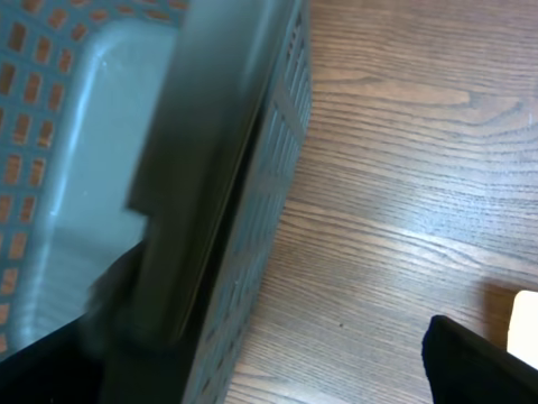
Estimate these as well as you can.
Aligning the fingers with the grey plastic lattice basket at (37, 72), as seen in the wrist camera, takes a vertical move of 4 cm up.
